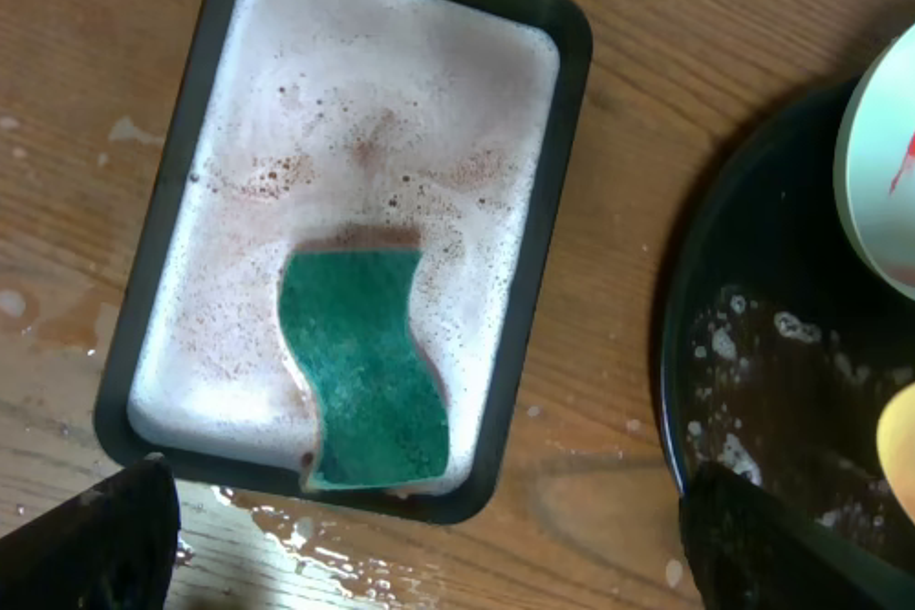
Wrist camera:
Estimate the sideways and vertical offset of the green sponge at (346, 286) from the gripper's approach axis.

left: 41 mm; down: 58 mm

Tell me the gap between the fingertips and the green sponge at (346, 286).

203 mm

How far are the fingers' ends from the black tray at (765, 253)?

329 mm

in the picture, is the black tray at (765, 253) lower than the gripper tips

no

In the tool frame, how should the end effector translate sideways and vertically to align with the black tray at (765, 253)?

right: 199 mm; down: 68 mm

